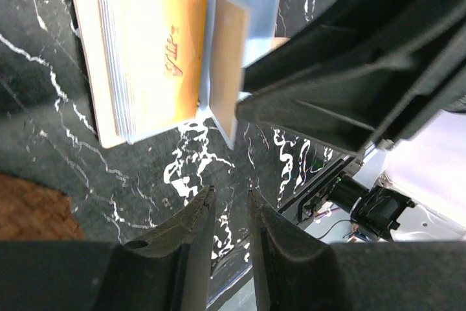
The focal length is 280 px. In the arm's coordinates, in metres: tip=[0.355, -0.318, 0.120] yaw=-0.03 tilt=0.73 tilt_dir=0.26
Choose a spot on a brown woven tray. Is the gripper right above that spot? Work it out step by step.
Brown woven tray: pixel (15, 210)
Spot straight below the gripper: (154, 126)
Gap right in the image ≈ -0.091 m
Gap up in the image ≈ -0.004 m
Image right, in the arm's axes = (cos(yaw), sin(yaw)) = (cos(-0.03), sin(-0.03)) = (1.000, -0.030)
Image up, in the arm's axes = (-sin(yaw), cos(yaw)) = (0.030, 1.000)
Move = gap right × image right + gap up × image up = -0.091 × (1.000, -0.030) + (-0.004) × (0.030, 1.000) = (-0.091, -0.001) m
Target = tip + move = (0.355, -0.318) + (-0.091, -0.001) = (0.264, -0.319) m
Length of the move = √((-0.091)² + (-0.001)²) = 0.091 m
Lined up (within 0.02 m)? 0.091 ≥ 0.02, so no
